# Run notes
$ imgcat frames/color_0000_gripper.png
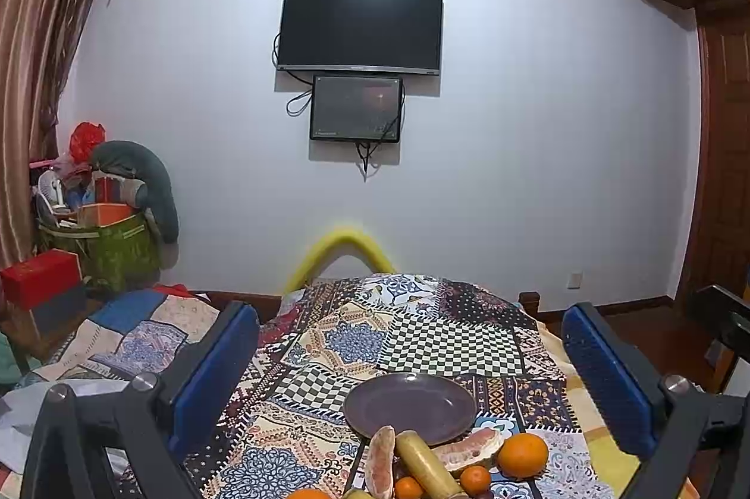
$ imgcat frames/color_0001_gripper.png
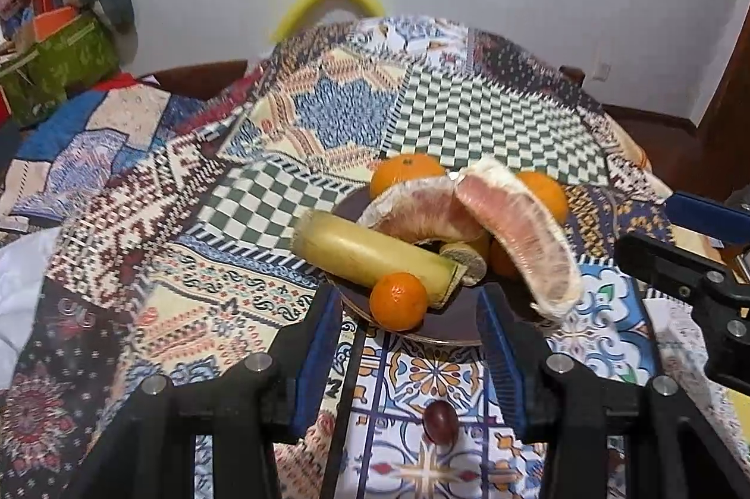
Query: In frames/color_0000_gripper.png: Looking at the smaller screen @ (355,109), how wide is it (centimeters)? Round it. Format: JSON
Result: {"result_cm": 40}
